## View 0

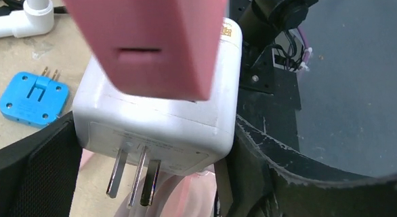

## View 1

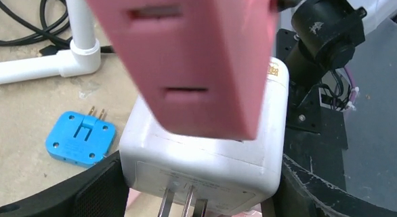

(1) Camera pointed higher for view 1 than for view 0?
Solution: yes
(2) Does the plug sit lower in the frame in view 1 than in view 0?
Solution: yes
